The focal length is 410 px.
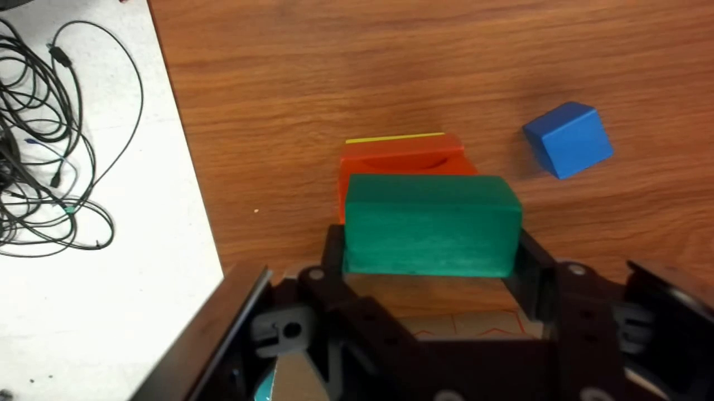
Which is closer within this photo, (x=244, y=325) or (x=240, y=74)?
(x=244, y=325)

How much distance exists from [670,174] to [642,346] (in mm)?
188

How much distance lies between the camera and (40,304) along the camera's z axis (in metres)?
1.25

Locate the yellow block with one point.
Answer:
(392,137)

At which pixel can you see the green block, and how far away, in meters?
[432, 236], 0.143 meters

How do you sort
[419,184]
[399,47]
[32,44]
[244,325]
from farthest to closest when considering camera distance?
[32,44] > [399,47] > [419,184] > [244,325]

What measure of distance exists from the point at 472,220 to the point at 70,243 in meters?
1.33

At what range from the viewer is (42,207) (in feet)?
3.69

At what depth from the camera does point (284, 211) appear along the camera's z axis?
0.28 m

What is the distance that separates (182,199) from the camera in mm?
1102

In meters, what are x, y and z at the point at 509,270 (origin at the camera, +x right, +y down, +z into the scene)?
(0.055, 0.025, 0.146)

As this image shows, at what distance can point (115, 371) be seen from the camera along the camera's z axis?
1.34m

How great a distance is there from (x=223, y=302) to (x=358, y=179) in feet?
0.24

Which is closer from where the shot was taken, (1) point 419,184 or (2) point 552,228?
(1) point 419,184

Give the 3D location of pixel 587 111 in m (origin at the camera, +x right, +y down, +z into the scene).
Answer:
(0.122, -0.047, 0.216)

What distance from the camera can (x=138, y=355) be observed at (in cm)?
130.6

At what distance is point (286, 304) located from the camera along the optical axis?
115mm

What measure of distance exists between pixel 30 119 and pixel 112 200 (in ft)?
0.90

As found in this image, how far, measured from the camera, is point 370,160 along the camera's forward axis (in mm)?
198
